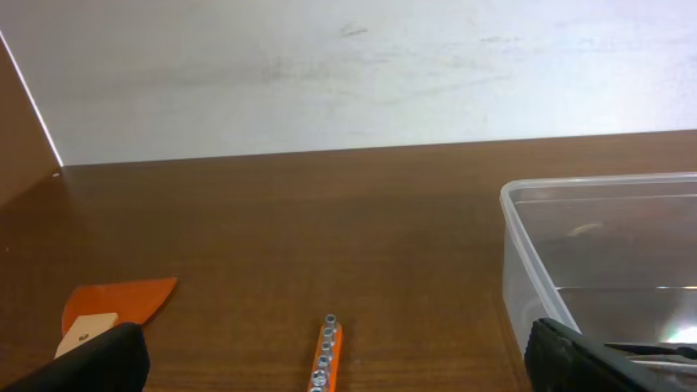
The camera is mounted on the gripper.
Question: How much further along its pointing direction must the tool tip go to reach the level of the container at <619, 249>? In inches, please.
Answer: 7.7

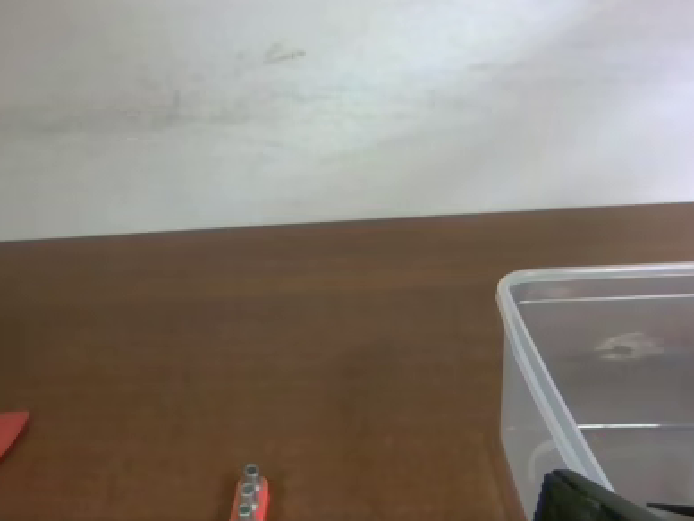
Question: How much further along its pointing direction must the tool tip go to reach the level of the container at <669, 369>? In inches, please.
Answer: 7.7

